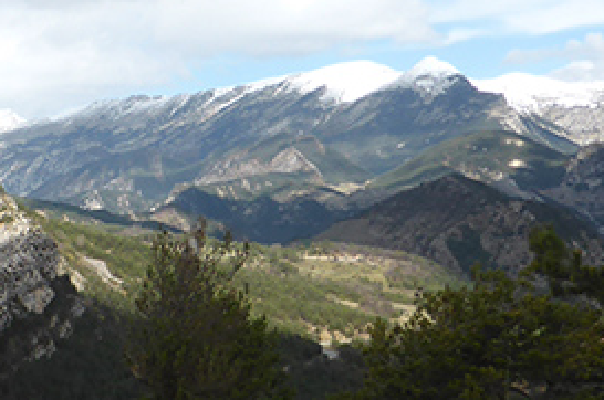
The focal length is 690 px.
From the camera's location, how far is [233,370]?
20.7 meters

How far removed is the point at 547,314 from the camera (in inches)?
864

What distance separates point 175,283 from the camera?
20893 millimetres

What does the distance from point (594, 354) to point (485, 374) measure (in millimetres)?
2963

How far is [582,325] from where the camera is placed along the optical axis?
21719 millimetres

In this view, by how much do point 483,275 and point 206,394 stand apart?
9.24 metres

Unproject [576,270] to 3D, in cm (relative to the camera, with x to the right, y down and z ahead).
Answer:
(465, 133, 1337)

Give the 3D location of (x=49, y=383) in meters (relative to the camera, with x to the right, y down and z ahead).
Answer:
(-25.72, 18.72, 66.09)

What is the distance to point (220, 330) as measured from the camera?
20.8 metres

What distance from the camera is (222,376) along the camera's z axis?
20518mm

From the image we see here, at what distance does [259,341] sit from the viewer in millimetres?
24198

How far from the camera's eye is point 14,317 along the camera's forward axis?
7090cm

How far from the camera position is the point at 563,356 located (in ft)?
69.2

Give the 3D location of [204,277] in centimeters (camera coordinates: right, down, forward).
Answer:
(-306, 241, 2118)
